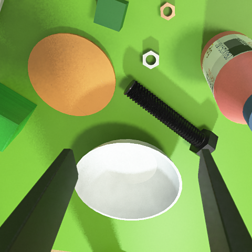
**Question:** If you measured from the camera, how much farther would the bolt seen at (172, 119) be than the bottle seen at (250, 84)?
**Answer:** Depth-wise, the bolt seen at (172, 119) exceeds the bottle seen at (250, 84) by 10.8 centimeters.

**Question:** So how far away from us is the nut seen at (150, 64) in this picture?
**Answer:** The depth of the nut seen at (150, 64) is 24.0 centimeters.

**Question:** In terms of distance to the camera, which is greater: the bowl seen at (128, 180) or the coaster seen at (72, 74)?
**Answer:** Between the bowl seen at (128, 180) and the coaster seen at (72, 74), the object deeper in the scene is the bowl.

